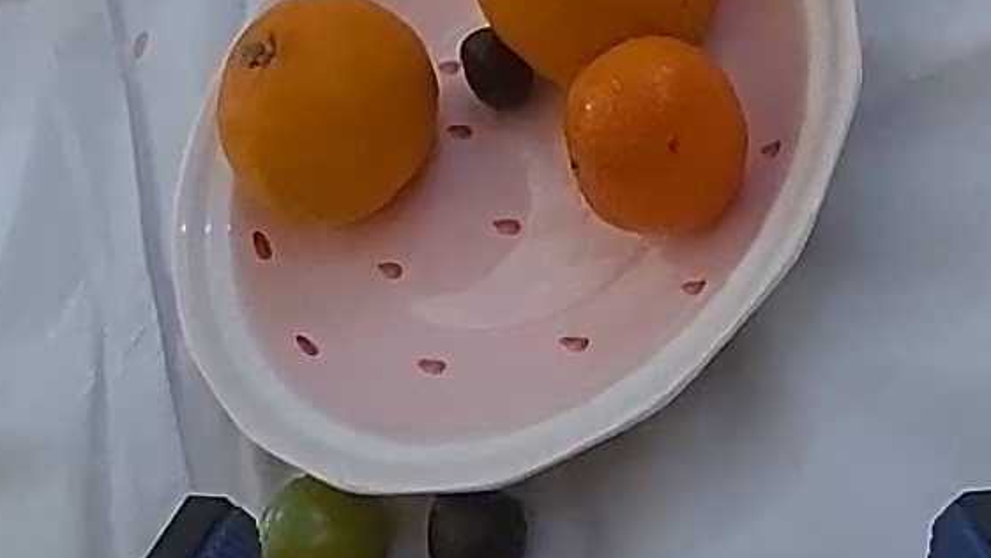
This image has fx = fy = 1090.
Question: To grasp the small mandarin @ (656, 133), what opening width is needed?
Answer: Around 4.0 centimeters across.

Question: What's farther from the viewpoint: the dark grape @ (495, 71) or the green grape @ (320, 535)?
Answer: My answer is the dark grape.

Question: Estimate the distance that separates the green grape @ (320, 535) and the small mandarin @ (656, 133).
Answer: It's about 12.2 centimeters.

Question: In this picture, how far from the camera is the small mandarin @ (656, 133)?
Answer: 23.0 centimeters from the camera.

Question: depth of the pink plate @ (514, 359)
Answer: It's about 26.2 centimeters away.

